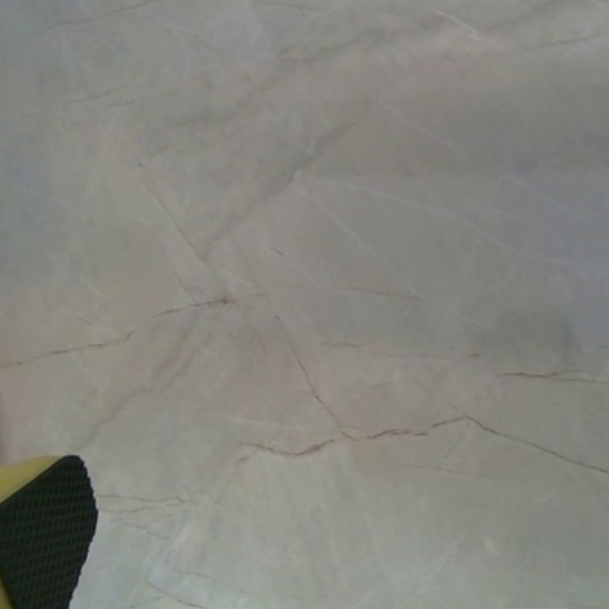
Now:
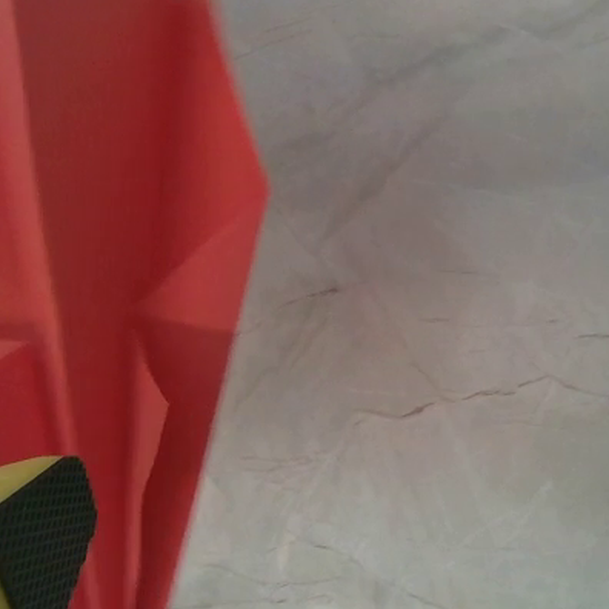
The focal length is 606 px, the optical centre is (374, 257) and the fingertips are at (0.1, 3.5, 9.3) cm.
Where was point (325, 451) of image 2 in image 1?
[202, 490]
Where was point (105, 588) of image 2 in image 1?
out of view
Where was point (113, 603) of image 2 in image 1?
out of view
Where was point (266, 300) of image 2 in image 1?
[140, 307]
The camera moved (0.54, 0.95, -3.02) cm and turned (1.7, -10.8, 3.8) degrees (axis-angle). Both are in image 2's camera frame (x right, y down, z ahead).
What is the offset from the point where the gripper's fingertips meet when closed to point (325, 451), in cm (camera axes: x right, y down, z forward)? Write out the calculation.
Match in image 1: (202, 490)
Lens distortion: small
Corrected for the turn = (202, 490) rotated by (-1.7, 10.8, -3.8) degrees = (335, 510)
Parallax in y = 510 - 451 = 59 px
Pixels from centre = 510 - 257 = 253 px
Depth = (focal length × move down - pixels from centre × move ahead) / parallax = (606 × 0.95 - 253 × (-3.02)) / 59 = (575.7 - (-764.06)) / 59 = 1339.76 / 59 = 22.7 cm
Right of the camera = (x - centre x) × depth / focal length = (325 - 374) × 22.7 / 606 = -1.8 cm
Down from the camera = (y - centre y) × depth / focal length = (451 - 257) × 22.7 / 606 = 7.3 cm
Offset = (right, down, depth) - fingertips = (-1.8, 7.3, 22.7) - (0.1, 3.5, 9.3) = (-1.9, 3.8, 13.4) cm
If I closed now, would that point be between the fingertips? no
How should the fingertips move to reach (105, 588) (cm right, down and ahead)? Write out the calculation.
Match in image 1: out of view, so can't triangulate
Depth ≈ 14.0 cm
Right of the camera = (x - centre x) × depth / focal length = (105 - 374) × 14.0 / 606 = -6.2 cm
Down from the camera = (y - centre y) × depth / focal length = (588 - 257) × 14.0 / 606 = 7.6 cm
Offset = (right, down, depth) - fingertips = (-6.2, 7.6, 14.0) - (0.1, 3.5, 9.3) = (-6.3, 4.1, 4.7) cm
If I closed now, would that point be between the fingertips? no
